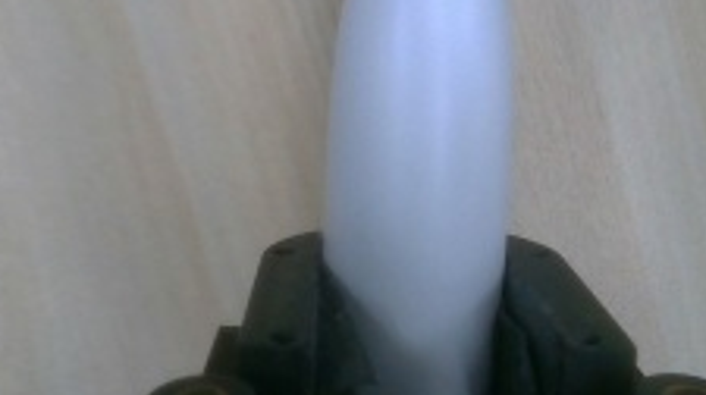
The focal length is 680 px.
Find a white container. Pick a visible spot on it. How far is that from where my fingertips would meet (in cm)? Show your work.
Where the fingertips would meet: pixel (394, 280), depth ≈ 11.2 cm
White container: pixel (422, 76), depth ≈ 8.2 cm
Ahead = object depth - fingertip depth = 8.2 - 11.2 = -3.0 cm
Right of the fingertips ≈ 0.1 cm
Down from the fingertips ≈ -2.6 cm
Straight-line distance = √(ahead² + right² + down²) = √((-3.0)² + 0.1² + (-2.6)²) = 4.0 cm
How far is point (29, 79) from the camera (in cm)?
13.1
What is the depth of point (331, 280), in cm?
9.1
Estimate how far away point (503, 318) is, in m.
0.09
